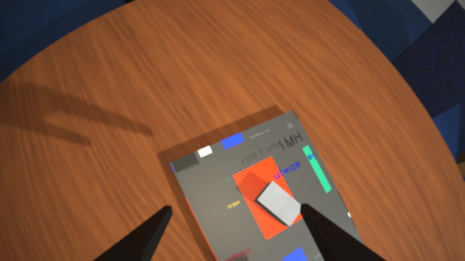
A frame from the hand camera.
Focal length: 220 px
The in-plane displacement between the gripper axis and the point at [232, 228] amounts to 4 mm left and 53 mm down.
The gripper's remaining advance to be level with the book at [242, 177] is 86 mm.
The hand-frame displacement from the fingertips to the point at [15, 72] is 395 mm left, 148 mm up and 114 mm forward.
Aligning the fingers with the point at [310, 40], as seen in the wrist camera, takes a vertical move of 193 mm up.
The left/right gap between the gripper fingers and the block at [278, 204] measures 46 mm right.
The scene depth at the block at [278, 204] is 223 mm.
Projected onto the approach axis, the distance from the fingertips to the point at [232, 228] comes to 56 mm.
